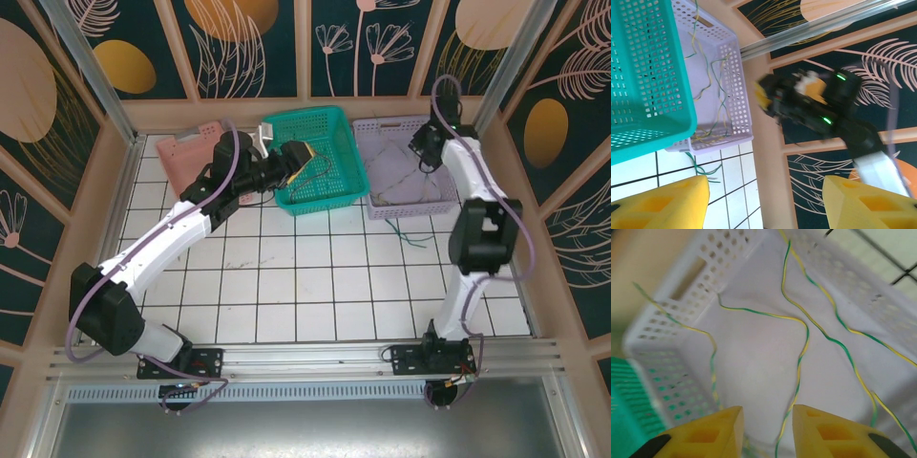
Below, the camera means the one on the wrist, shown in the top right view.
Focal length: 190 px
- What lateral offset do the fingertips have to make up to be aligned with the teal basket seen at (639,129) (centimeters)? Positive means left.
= 22.0
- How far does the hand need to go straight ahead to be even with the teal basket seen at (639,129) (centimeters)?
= 21.5
